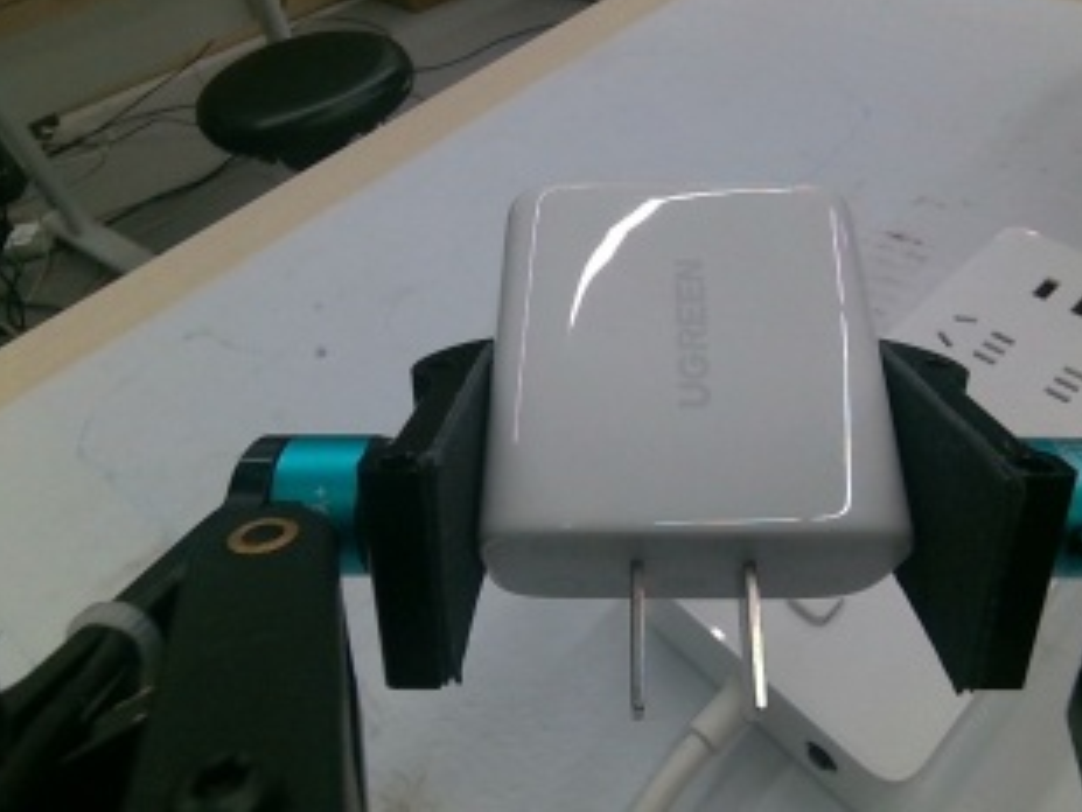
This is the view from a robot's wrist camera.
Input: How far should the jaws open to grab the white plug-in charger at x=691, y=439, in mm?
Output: 49 millimetres.
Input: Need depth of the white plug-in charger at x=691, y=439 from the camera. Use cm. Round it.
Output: 9 centimetres.
